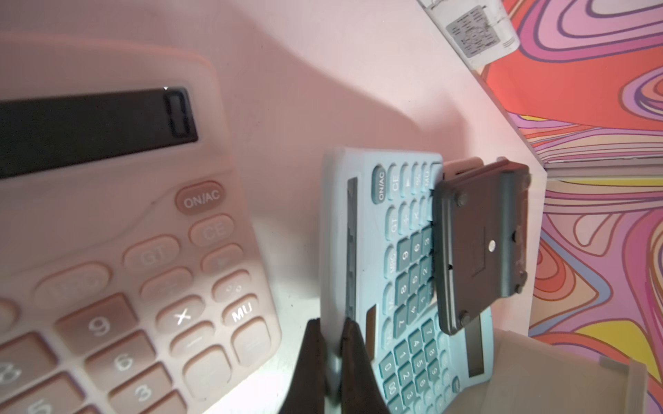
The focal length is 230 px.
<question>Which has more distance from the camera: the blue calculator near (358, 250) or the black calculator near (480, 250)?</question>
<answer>the black calculator</answer>
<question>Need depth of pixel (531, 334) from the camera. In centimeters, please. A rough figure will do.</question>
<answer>approximately 57 centimeters</answer>
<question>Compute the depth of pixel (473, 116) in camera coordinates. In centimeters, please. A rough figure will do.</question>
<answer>approximately 30 centimeters</answer>
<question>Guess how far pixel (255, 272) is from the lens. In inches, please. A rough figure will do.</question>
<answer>approximately 5 inches</answer>
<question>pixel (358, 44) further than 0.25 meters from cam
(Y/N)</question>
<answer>N</answer>
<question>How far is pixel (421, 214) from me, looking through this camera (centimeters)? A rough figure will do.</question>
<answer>approximately 16 centimeters</answer>
